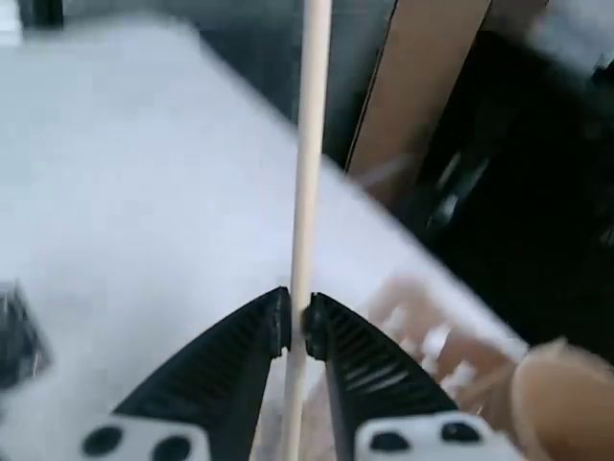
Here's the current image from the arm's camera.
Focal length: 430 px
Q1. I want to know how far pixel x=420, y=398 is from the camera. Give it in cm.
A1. approximately 9 cm

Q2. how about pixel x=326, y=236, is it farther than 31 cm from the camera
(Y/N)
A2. Y

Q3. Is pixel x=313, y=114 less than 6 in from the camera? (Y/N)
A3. Y

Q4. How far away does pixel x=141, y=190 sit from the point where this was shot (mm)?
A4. approximately 445 mm

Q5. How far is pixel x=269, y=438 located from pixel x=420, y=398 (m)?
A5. approximately 0.27 m

